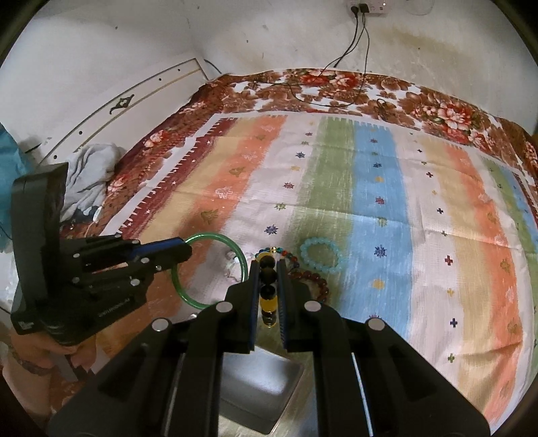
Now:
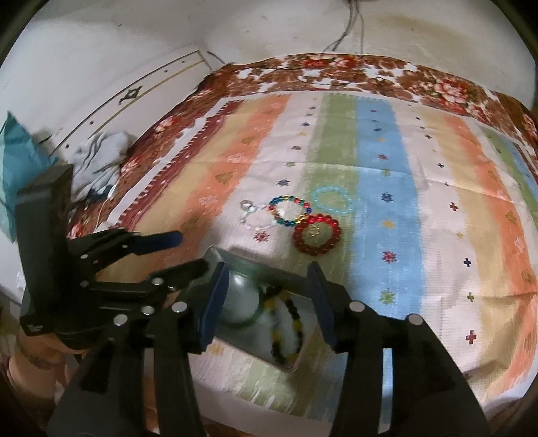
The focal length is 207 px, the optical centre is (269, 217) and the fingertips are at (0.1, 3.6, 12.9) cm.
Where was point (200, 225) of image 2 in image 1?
[183, 272]
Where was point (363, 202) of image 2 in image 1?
[354, 258]
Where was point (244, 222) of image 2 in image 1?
[228, 275]
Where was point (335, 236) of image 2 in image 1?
[322, 297]
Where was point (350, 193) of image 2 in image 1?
[341, 248]
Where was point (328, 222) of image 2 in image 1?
[315, 281]
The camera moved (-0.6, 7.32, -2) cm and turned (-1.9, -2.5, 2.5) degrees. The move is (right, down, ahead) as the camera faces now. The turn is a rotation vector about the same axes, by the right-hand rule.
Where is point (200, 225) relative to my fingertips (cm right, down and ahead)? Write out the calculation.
In image 1: (183, 272)
Lens distortion: too large to triangulate
Estimated depth ≈ 34.5 cm
Right of the camera ≈ -11.8 cm
Down from the camera ≈ 1.3 cm
Offset = (right, down, depth) - fingertips = (-11.8, 1.3, 34.5) - (0.1, 3.6, 12.9) = (-11.9, -2.3, 21.6) cm
Between the fingers? no
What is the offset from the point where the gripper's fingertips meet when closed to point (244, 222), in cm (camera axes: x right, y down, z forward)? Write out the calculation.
In image 1: (228, 275)
Lens distortion: small
With the camera's turn undone = (228, 275) rotated by (1.9, 2.5, -2.5) degrees = (240, 269)
Disparity in y = 269 - 222 = 47 px
Pixels from centre = 269 - 217 = 52 px
Depth = (focal length × move down - pixels from centre × move ahead) / disparity = (207 × 7.32 - 52 × (-2)) / 47 = (1515.24 - (-104)) / 47 = 1619.24 / 47 = 34.5 cm
Right of the camera = (x - centre x) × depth / focal length = (244 - 269) × 34.5 / 207 = -4.2 cm
Down from the camera = (y - centre y) × depth / focal length = (222 - 217) × 34.5 / 207 = 0.8 cm
Offset = (right, down, depth) - fingertips = (-4.2, 0.8, 34.5) - (0.1, 3.6, 12.9) = (-4.3, -2.8, 21.6) cm
Between the fingers? no
